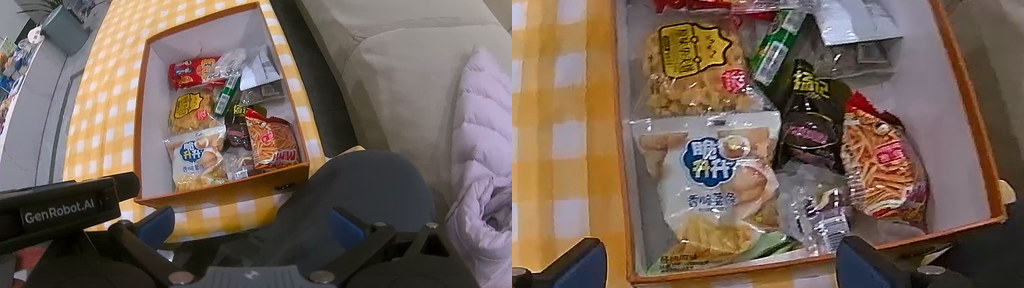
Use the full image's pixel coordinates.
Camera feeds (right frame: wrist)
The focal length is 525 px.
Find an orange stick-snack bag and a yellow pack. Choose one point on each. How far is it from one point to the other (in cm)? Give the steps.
Orange stick-snack bag: at (883, 166), depth ≈ 34.3 cm
Yellow pack: at (691, 69), depth ≈ 38.2 cm
Offset across the image ≈ 14.8 cm
Depth offset = 38.2 − 34.3 = 3.9 cm
Total distance = √(offset across the image² + depth offset²) = √(14.8² + 3.9²) = 15.3 cm
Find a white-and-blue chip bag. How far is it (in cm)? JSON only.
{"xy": [714, 194], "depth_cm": 35.3}
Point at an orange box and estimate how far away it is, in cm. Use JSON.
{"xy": [940, 22], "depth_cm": 32.5}
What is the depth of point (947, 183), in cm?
33.9
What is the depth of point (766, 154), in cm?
37.0
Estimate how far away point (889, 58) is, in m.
0.42
